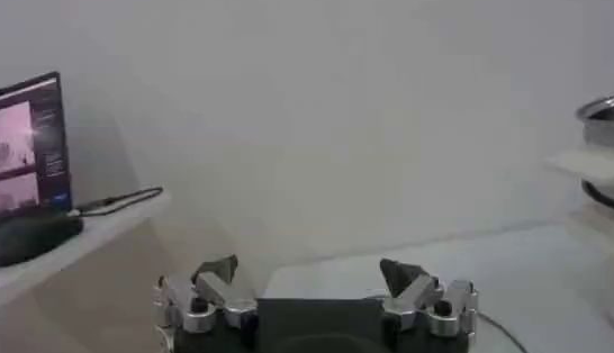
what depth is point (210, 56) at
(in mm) Approximately 680 mm.
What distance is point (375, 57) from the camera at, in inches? 25.0 in or so.
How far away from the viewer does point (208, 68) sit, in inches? About 27.0 in from the camera.
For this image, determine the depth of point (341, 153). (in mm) 681 mm from the camera.
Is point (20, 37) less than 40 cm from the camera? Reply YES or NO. NO
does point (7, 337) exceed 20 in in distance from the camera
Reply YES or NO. YES
